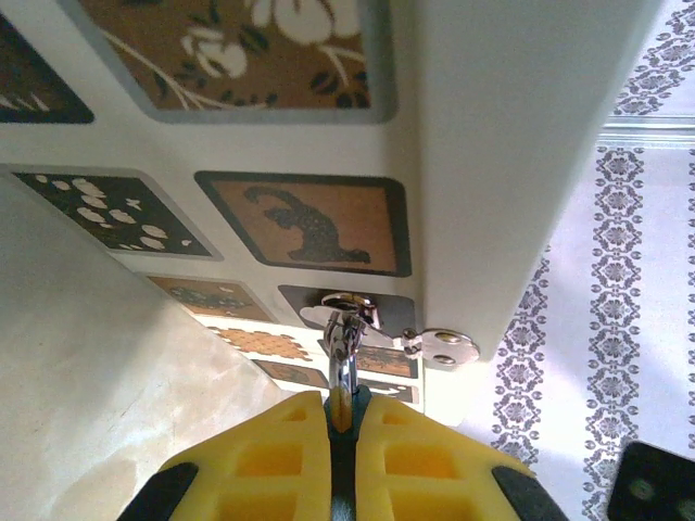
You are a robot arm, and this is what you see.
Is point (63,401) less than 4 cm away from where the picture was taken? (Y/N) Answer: N.
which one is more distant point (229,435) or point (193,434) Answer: Point (193,434).
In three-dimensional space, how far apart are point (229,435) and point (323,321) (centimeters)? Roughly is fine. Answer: 3 cm.
